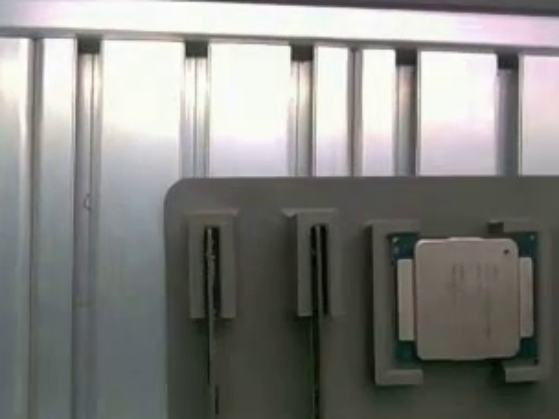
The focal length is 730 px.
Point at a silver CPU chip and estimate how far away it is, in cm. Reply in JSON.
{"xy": [467, 320], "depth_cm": 25.4}
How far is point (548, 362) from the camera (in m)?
0.259
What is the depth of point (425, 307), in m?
0.253
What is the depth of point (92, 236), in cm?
26.9
